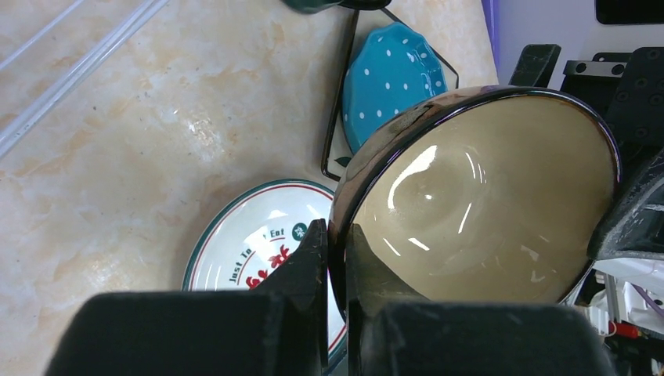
In this image, the depth of point 503,113 is roughly 14.1 cm.
In this image, the depth of point 385,95 is roughly 38.9 cm.
In this image, the depth of point 472,47 is roughly 56.4 cm.
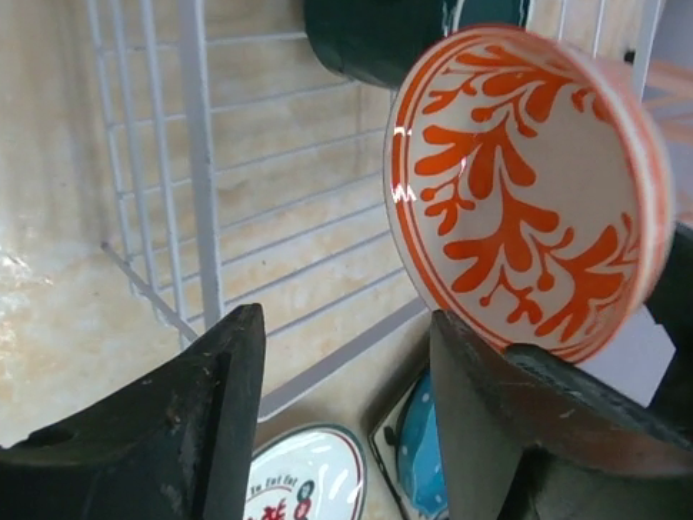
In this image, the depth of point 297,139 is roughly 37.0 cm.
In this image, the depth of point 155,469 is roughly 6.8 cm.
In this image, the depth of point 647,229 is roughly 16.9 cm.
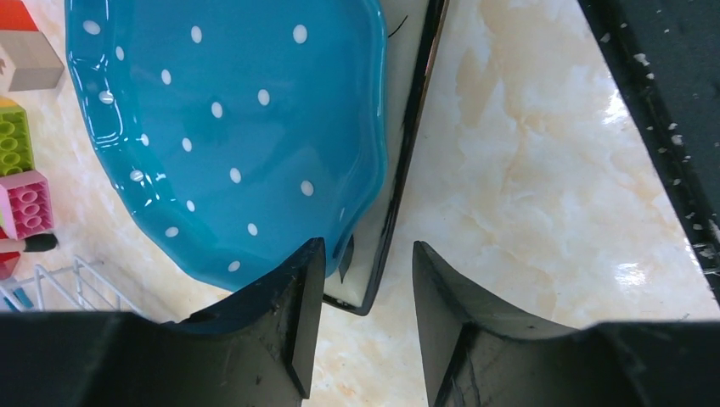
In this image, the depth of point 78,67 is roughly 20.3 cm.
In this image, the depth of point 164,34 is roughly 18.2 cm.
In this image, the depth of point 404,216 is roughly 18.3 cm.
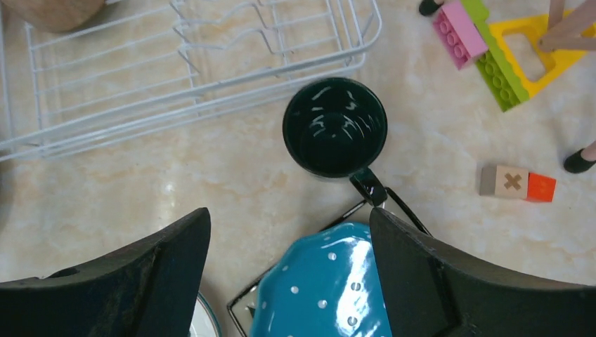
In this image, the depth of point 109,310 is roughly 6.7 cm.
In this image, the depth of point 441,199 is roughly 32.5 cm.
In this image, the depth of point 279,20 is roughly 36.8 cm.
